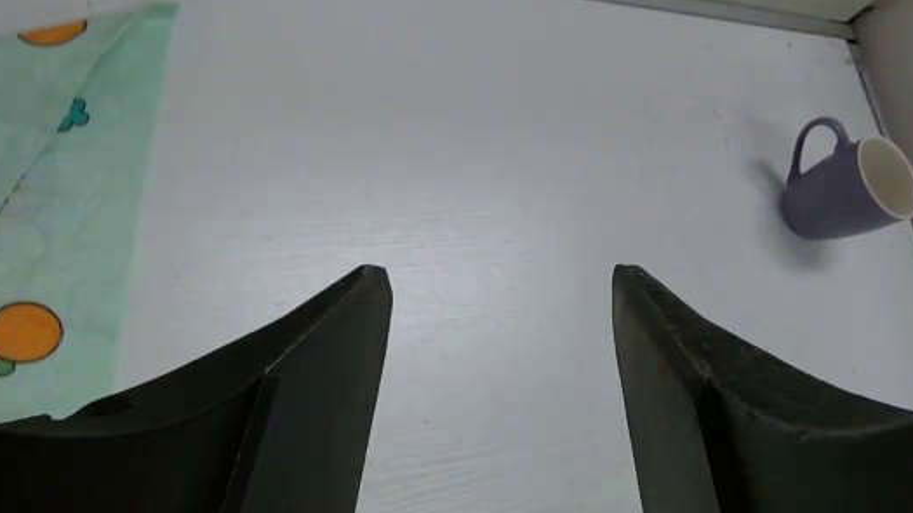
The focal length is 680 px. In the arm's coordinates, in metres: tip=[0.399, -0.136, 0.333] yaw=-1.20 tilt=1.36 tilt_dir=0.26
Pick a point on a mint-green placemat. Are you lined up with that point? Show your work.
Mint-green placemat: pixel (59, 98)
Spot straight below the gripper: (276, 432)
Error right in the picture ≈ -0.156 m
Error up in the picture ≈ 0.187 m
Picture right, in the arm's axes = (cos(yaw), sin(yaw)) = (cos(-1.20), sin(-1.20)) = (0.362, -0.932)
Picture up, in the arm's axes = (-sin(yaw), cos(yaw)) = (0.932, 0.362)
Move = error right * picture right + error up * picture up = -0.156 * (0.362, -0.932) + 0.187 * (0.932, 0.362) = (0.118, 0.213) m
Target = tip + move = (0.399, -0.136) + (0.118, 0.213) = (0.517, 0.077) m
Distance to move = sqrt(0.118^2 + 0.213^2) = 0.244 m
Lined up (within 0.02 m)? 0.244 >= 0.02, so no
